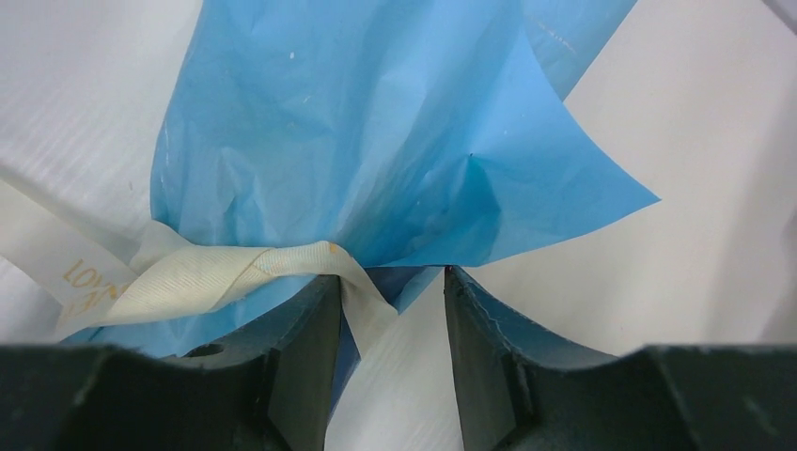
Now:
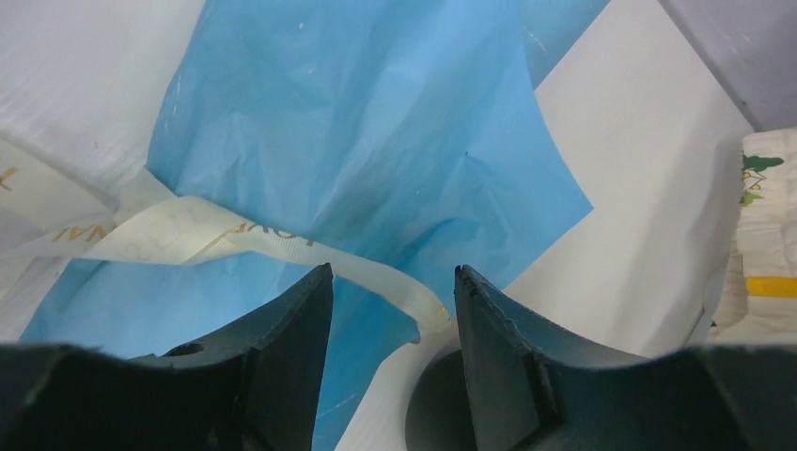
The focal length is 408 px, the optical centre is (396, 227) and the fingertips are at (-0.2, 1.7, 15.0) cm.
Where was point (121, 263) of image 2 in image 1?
[149, 324]
